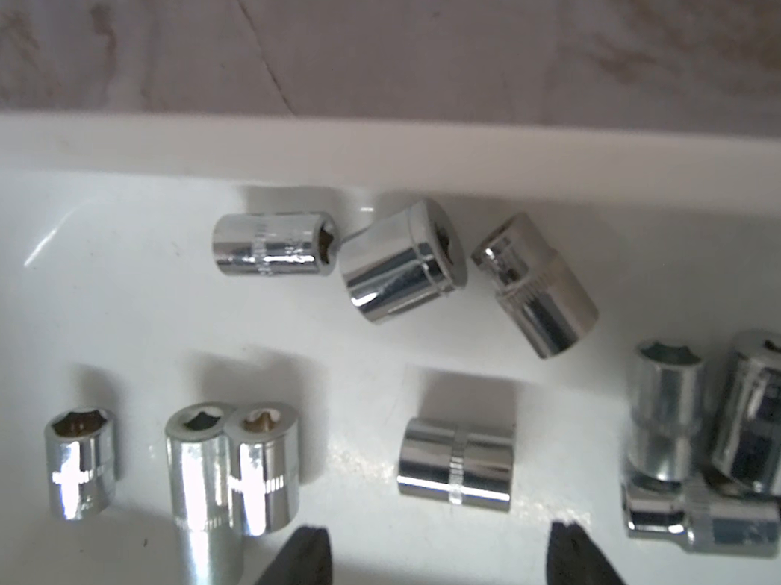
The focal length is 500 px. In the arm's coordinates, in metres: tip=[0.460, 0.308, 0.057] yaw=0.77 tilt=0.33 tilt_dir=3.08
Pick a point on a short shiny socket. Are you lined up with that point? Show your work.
Short shiny socket: pixel (543, 300)
Going straight down, the gripper lands at: (467, 474)
Gap right in the picture ≈ 0.016 m
Gap up in the picture ≈ 0.042 m
Picture right, in the arm's axes = (cos(yaw), sin(yaw)) = (cos(0.77), sin(0.77)) = (0.718, 0.696)
Picture up, in the arm's axes = (-sin(yaw), cos(yaw)) = (-0.696, 0.718)
Move = gap right · picture right + gap up · picture up = 0.016 · (0.718, 0.696) + 0.042 · (-0.696, 0.718) = (-0.018, 0.041) m
New position = tip + move = (0.460, 0.308) + (-0.018, 0.041) = (0.442, 0.349) m
Length of the move = √((-0.018)² + 0.041²) = 0.045 m
Lined up (within 0.02 m)? 0.045 ≥ 0.02, so no
